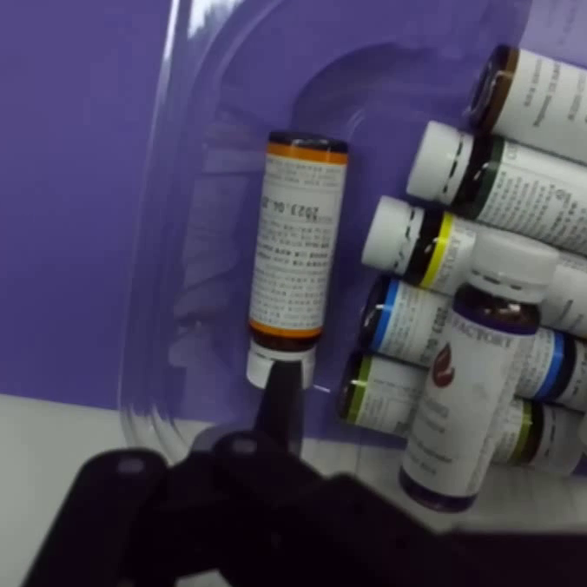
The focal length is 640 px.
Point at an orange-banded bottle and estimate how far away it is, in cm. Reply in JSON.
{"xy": [306, 157], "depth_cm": 17.5}
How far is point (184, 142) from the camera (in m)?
0.21
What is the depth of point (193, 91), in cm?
20.2
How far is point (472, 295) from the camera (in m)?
0.16
